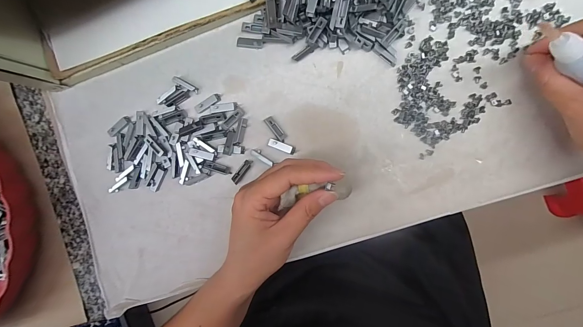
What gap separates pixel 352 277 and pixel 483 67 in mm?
256

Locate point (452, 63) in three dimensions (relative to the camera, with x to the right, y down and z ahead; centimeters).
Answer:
(13.7, -8.5, 25.0)

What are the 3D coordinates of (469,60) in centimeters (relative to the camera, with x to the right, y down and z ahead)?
(15.0, -8.7, 24.8)

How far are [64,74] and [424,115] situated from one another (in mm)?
334

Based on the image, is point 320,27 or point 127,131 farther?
point 127,131

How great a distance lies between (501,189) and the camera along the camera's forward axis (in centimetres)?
25.1

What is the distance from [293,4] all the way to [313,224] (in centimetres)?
19.1

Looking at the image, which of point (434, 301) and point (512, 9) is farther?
point (434, 301)

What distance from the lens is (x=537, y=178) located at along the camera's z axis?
0.25 m

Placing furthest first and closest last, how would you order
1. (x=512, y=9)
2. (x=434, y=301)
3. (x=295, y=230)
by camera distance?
1. (x=434, y=301)
2. (x=512, y=9)
3. (x=295, y=230)

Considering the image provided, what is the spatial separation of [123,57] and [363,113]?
0.758 ft

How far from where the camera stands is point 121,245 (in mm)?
297

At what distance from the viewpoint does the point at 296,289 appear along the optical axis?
0.35 m

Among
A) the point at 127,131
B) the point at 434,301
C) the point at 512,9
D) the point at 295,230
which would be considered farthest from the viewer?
the point at 434,301

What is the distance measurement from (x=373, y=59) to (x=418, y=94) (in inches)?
1.97

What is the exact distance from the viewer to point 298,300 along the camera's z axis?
1.110ft

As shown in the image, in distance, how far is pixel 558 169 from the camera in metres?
0.24

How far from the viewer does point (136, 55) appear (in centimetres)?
28.0

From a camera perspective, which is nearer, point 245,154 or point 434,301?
point 245,154

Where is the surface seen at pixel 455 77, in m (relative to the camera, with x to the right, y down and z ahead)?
(0.139, -0.073, 0.250)

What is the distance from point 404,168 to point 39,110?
363mm

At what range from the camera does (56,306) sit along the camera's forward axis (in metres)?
0.30

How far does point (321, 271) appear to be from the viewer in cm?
35.7
